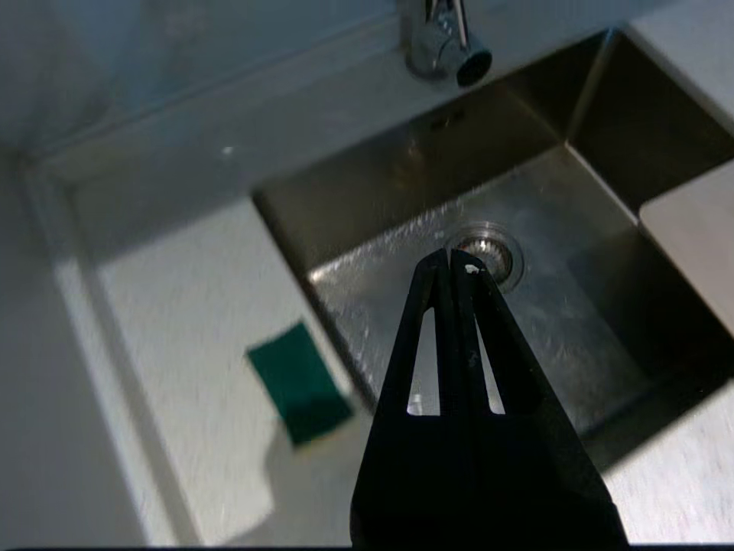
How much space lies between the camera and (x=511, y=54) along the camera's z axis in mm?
607

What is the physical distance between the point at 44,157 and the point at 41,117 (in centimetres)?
4.5

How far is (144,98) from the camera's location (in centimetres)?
52.6

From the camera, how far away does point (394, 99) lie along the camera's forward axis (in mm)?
586

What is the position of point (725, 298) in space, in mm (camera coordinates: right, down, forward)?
(342, 22, 446)

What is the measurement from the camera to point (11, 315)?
1.163ft

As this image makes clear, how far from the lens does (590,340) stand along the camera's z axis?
0.66m

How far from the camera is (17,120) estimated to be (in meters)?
0.49

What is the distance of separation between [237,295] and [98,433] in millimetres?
163

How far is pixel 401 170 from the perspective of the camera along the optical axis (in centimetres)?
64.9

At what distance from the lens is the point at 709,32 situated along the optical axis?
590 millimetres

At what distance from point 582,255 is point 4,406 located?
684 mm

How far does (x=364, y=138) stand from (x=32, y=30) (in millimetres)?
306

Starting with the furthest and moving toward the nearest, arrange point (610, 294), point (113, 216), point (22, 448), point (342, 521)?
point (610, 294) → point (113, 216) → point (342, 521) → point (22, 448)

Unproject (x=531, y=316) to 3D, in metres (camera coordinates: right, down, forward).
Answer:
(0.232, 0.058, 0.687)

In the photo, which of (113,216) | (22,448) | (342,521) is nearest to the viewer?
(22,448)

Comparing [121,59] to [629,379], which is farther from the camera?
[629,379]

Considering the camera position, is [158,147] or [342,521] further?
[158,147]

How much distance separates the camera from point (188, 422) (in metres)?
0.43

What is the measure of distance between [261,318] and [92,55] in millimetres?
279

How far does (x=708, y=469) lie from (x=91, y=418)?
0.49 meters

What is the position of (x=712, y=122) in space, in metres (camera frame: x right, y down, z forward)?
(0.411, -0.182, 0.560)

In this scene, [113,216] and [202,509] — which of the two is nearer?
[202,509]
